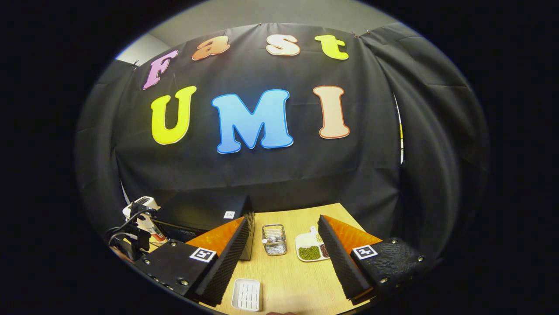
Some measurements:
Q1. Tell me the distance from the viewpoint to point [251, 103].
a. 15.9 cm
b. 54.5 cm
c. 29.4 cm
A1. b

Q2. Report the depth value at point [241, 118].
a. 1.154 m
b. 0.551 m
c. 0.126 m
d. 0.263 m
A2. b

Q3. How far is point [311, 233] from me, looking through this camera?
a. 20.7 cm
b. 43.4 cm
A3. b

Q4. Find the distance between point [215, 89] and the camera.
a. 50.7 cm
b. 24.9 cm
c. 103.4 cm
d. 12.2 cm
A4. a

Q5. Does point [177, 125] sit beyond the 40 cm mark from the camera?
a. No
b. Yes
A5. b

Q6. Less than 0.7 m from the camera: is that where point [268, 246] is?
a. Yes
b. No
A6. a

